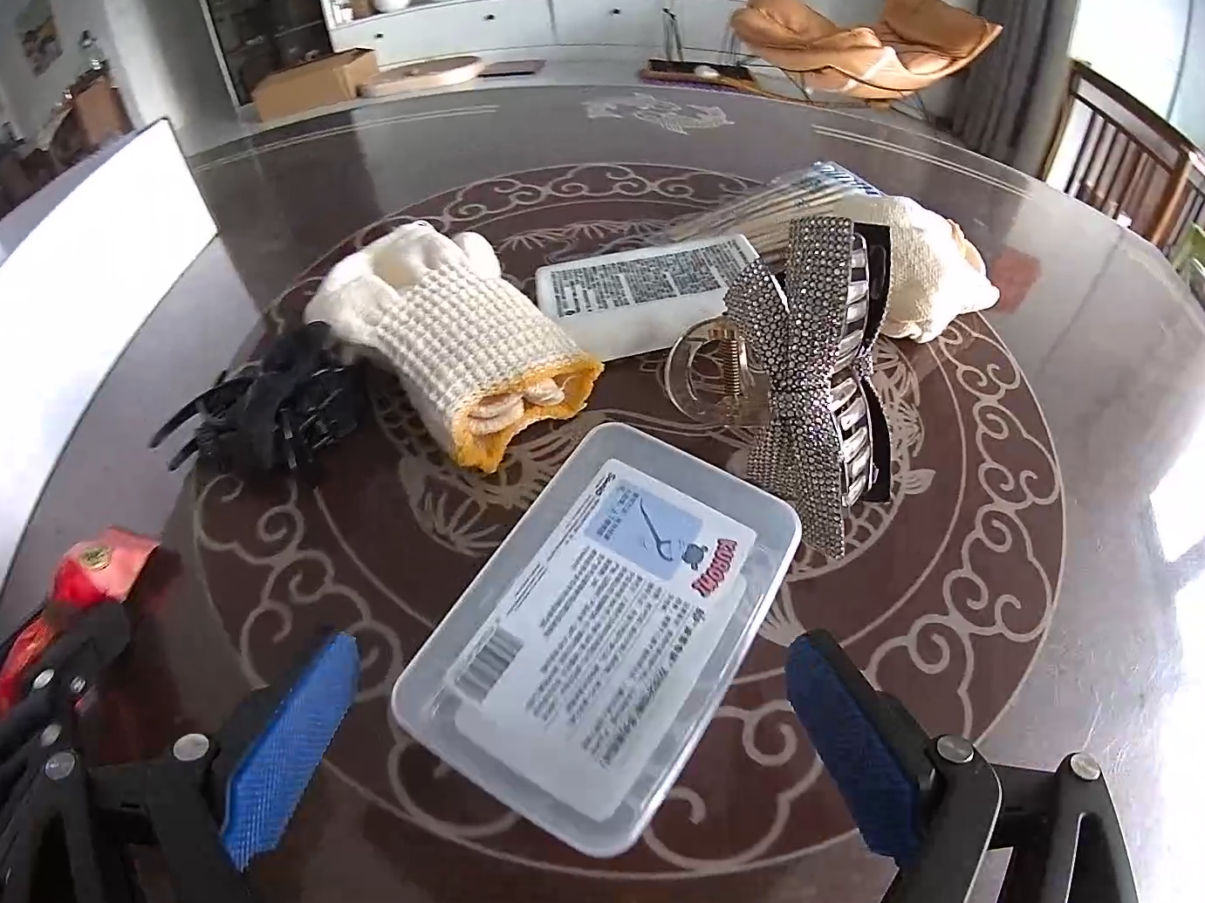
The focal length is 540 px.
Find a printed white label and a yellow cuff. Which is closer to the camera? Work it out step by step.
Printed white label: pixel (603, 625), depth ≈ 10.8 cm
Yellow cuff: pixel (463, 337), depth ≈ 15.3 cm
Depths: 10.8 < 15.3
Closer to the camera: printed white label
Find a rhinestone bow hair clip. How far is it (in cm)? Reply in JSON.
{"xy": [804, 407], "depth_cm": 12.5}
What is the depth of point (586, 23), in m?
1.810
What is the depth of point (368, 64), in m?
1.954
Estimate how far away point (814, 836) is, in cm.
10.4
